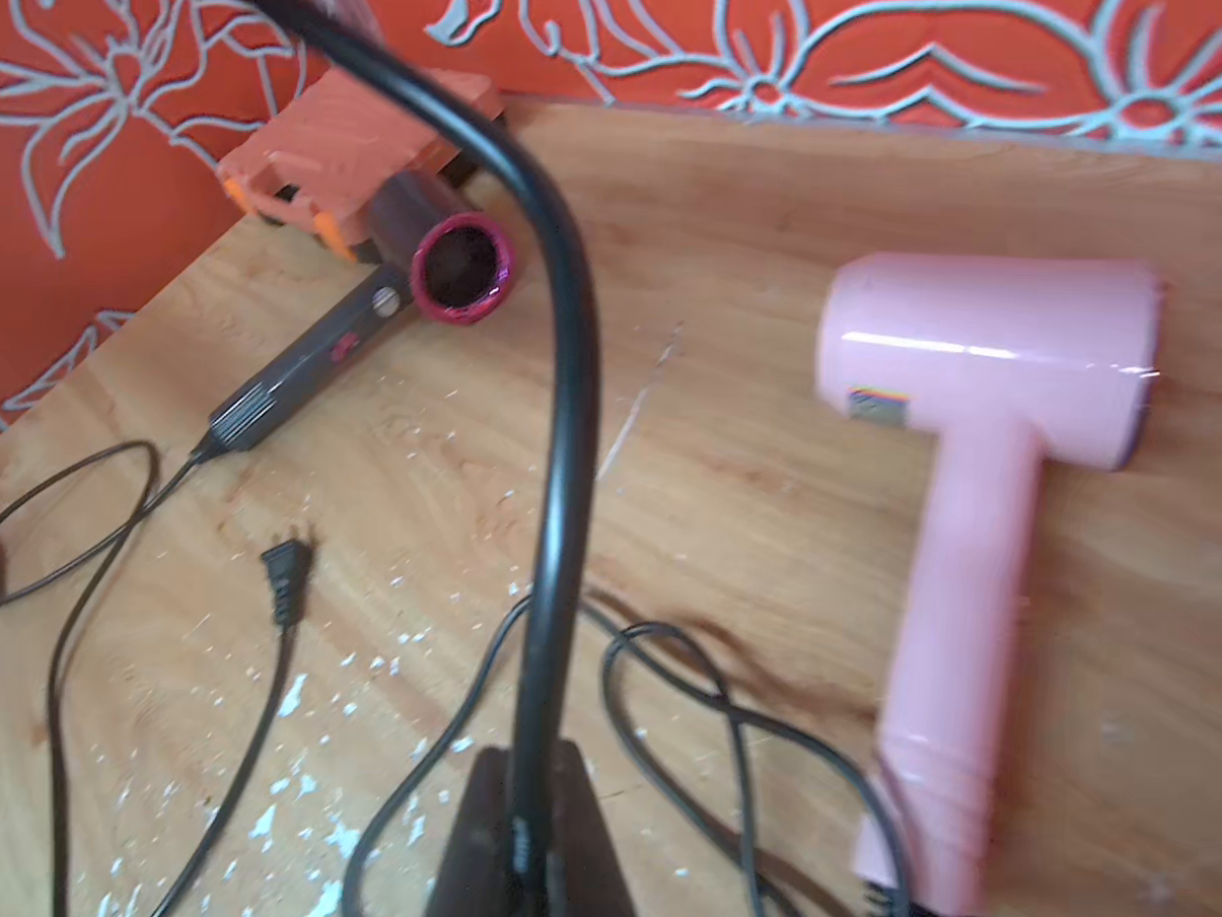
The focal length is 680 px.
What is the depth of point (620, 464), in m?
0.370
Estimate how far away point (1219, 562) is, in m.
0.248
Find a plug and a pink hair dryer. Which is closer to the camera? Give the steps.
Plug: at (290, 558), depth ≈ 39.6 cm
Pink hair dryer: at (1000, 351), depth ≈ 26.2 cm
Depths: 26.2 < 39.6
Answer: pink hair dryer
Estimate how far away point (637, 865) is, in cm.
25.6
